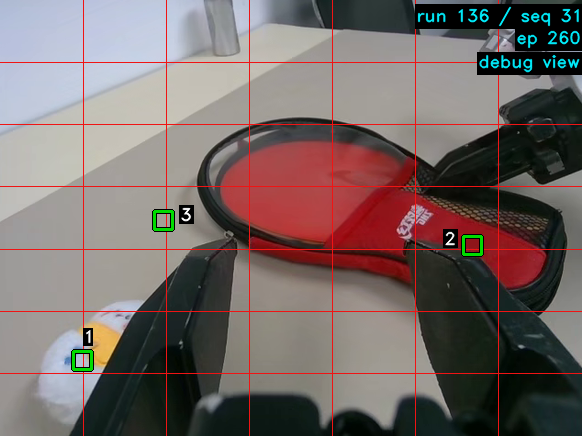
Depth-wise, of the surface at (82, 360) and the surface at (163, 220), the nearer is the surface at (82, 360).
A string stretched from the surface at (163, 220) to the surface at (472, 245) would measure 22.7 cm.
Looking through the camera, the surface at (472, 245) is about 22.4 cm away.
